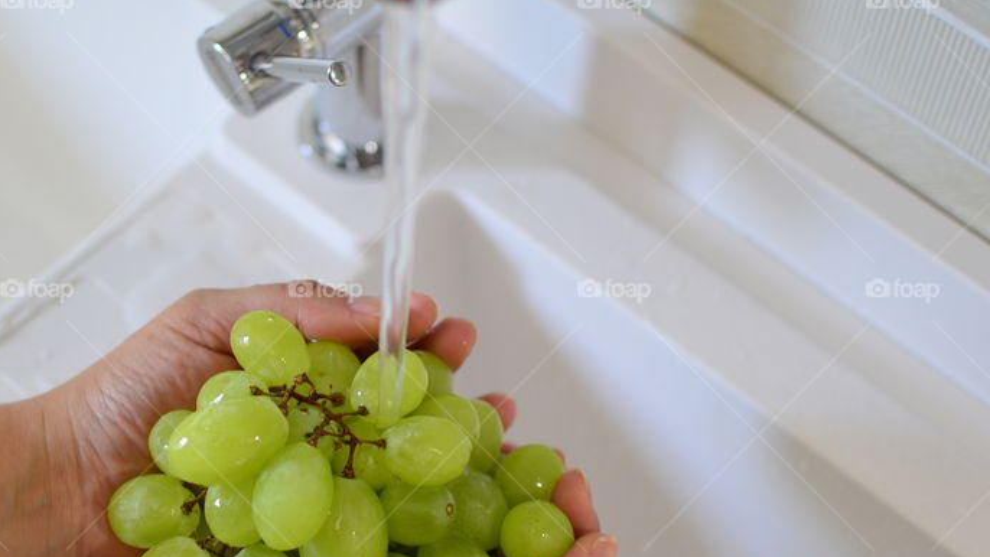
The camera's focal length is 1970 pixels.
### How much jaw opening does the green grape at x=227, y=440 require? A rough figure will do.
Around 2 cm

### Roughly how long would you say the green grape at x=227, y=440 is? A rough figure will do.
Around 3 cm

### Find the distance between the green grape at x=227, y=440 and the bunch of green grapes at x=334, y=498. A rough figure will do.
Around 3 cm

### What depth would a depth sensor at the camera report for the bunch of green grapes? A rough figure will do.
Around 47 cm

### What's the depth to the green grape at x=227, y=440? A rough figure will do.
Around 47 cm

